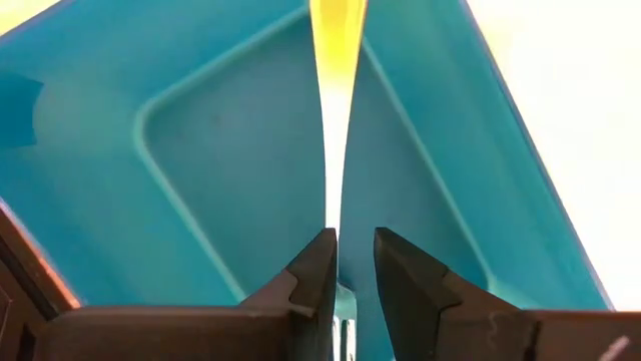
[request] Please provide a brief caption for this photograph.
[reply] Gripper above a teal container
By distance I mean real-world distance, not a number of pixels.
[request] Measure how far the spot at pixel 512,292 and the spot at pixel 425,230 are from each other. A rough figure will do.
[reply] About 2 inches
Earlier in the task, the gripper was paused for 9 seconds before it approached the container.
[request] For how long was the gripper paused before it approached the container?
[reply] The gripper was paused for 9 seconds.
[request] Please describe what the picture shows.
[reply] The picture shows dark gripper fingers over a teal container, with a slender object that fades from yellow to white extending down towards them.
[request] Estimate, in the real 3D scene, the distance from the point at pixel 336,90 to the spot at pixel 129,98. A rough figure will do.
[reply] About 4 inches
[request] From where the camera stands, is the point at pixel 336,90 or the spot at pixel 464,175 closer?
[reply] The point at pixel 336,90
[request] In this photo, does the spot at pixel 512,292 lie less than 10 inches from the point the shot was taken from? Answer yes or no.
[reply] Yes
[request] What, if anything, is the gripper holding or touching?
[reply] The open gripper fingers appear near a long, slender object, but it is not clear that they are touching it.
